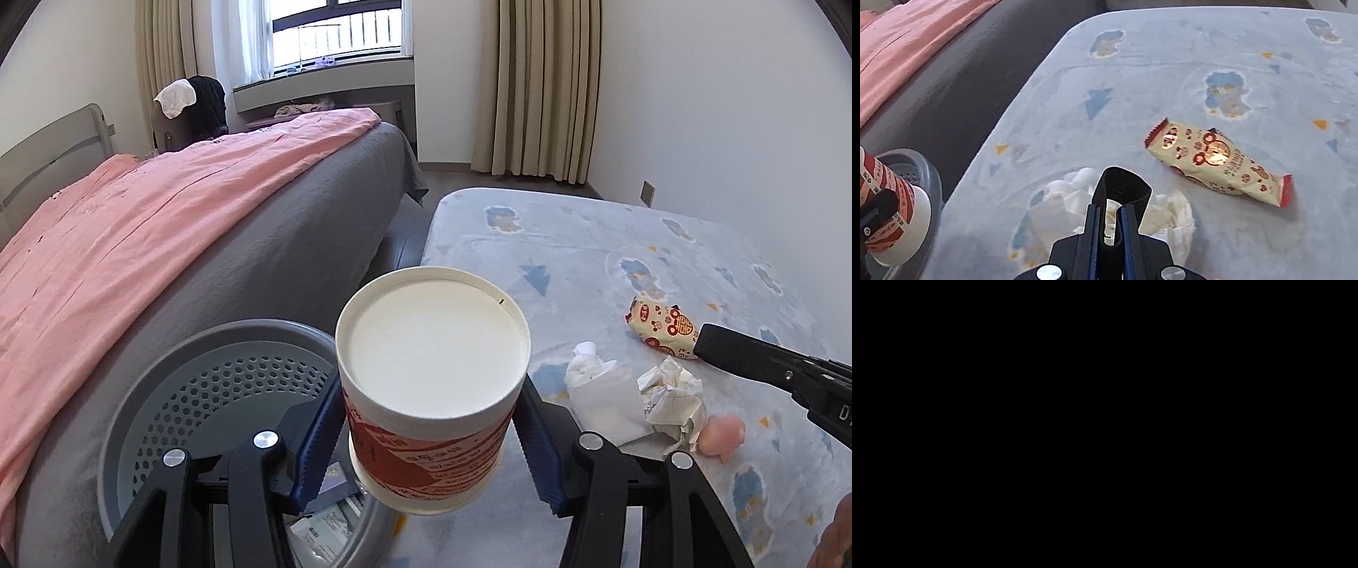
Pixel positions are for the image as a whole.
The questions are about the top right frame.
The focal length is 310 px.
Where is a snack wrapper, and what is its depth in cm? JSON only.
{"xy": [1216, 167], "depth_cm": 22.5}
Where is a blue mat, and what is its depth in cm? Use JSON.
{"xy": [1336, 227], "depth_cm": 18.2}
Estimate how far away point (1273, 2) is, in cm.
141.5
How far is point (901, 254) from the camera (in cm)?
17.1
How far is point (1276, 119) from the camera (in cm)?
27.4
